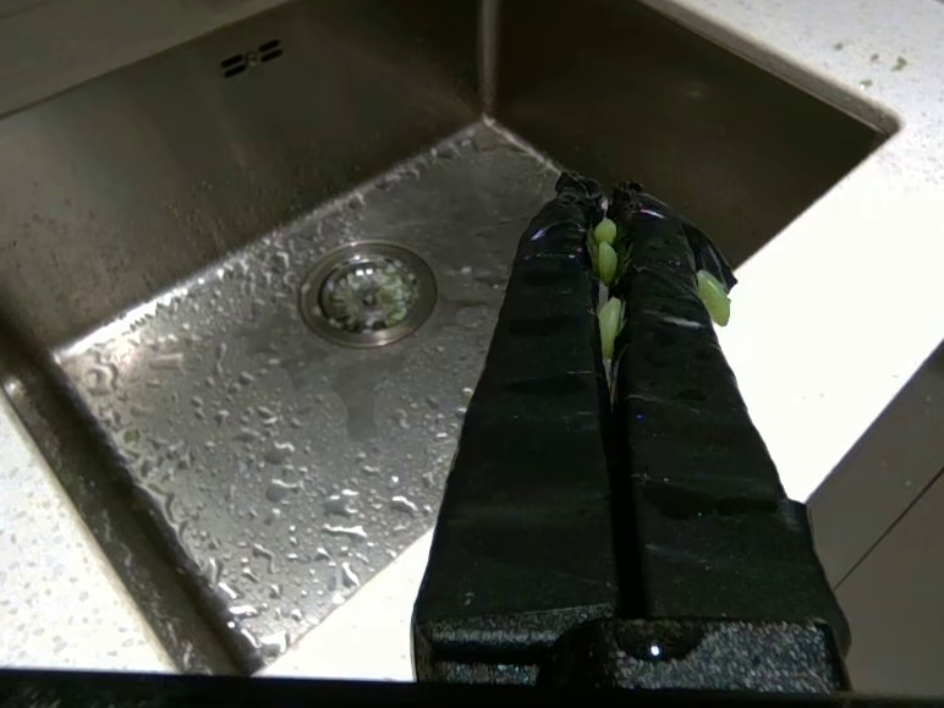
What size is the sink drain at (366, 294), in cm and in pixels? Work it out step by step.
Actual size ≈ 11.2 cm
Edges: (301, 294), (435, 294)
Size in the image = 435 - 301 = 134 px
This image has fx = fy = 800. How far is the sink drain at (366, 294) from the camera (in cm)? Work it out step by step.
Distance from the camera = focal length × actual size / size in the image = 800 × 11.2 / 134 = 66.9 cm
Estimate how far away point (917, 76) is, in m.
0.542
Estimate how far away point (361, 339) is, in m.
0.636
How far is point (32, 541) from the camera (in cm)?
30.9
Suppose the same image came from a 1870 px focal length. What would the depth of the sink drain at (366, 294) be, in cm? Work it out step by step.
Distance from the camera = focal length × actual size / size in the image = 1870 × 11.2 / 134 = 156.3 cm
